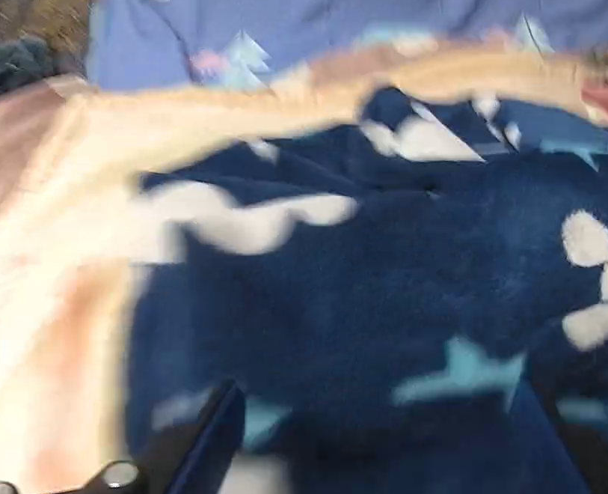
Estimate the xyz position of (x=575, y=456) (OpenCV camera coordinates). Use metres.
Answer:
(0.050, 0.040, 0.069)

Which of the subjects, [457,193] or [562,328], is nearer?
[562,328]

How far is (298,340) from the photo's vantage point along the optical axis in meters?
0.179

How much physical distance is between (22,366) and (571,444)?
0.263 metres

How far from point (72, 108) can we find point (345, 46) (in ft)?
1.767

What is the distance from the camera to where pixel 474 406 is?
0.482 feet

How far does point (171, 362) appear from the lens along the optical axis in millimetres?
180

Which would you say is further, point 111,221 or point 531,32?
point 531,32

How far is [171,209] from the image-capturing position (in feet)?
0.814

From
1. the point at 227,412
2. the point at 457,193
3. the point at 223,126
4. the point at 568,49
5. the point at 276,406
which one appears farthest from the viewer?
the point at 568,49

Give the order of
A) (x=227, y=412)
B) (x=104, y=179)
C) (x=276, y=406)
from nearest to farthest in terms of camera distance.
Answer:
(x=227, y=412), (x=276, y=406), (x=104, y=179)

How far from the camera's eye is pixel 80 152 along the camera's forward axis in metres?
0.491

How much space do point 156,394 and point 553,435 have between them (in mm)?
144

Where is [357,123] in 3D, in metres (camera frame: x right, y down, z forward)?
(0.036, -0.086, 0.311)

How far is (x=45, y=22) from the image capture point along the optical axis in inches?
33.73

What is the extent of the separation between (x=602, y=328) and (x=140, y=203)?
0.244m

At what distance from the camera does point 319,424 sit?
5.97 inches

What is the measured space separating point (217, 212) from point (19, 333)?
149mm

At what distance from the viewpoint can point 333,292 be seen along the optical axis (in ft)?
0.632

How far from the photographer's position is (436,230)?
0.696 ft

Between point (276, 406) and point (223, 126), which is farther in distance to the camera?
point (223, 126)

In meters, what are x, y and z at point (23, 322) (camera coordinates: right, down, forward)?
(-0.179, 0.044, 0.249)

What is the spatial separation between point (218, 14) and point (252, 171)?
73.2 cm
